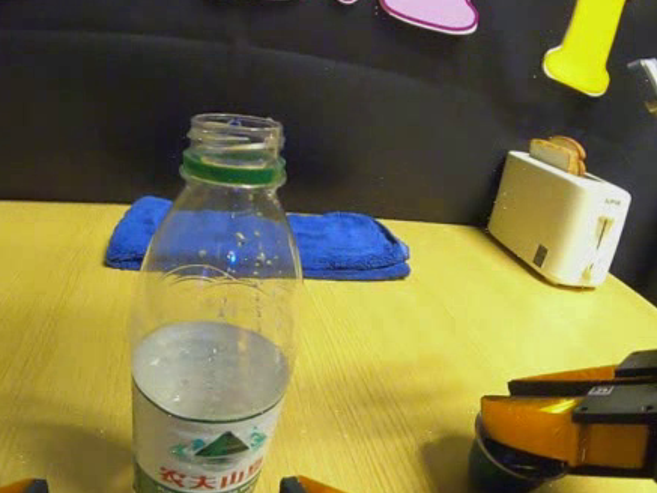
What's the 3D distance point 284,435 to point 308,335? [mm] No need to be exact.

About 131mm

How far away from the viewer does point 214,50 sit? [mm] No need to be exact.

About 507mm

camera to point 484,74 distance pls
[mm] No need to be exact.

About 631mm

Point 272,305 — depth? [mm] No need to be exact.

About 145mm

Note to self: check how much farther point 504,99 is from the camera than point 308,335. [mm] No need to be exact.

About 252mm

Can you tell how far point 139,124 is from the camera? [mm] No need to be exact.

About 535mm

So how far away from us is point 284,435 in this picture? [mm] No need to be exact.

About 295mm

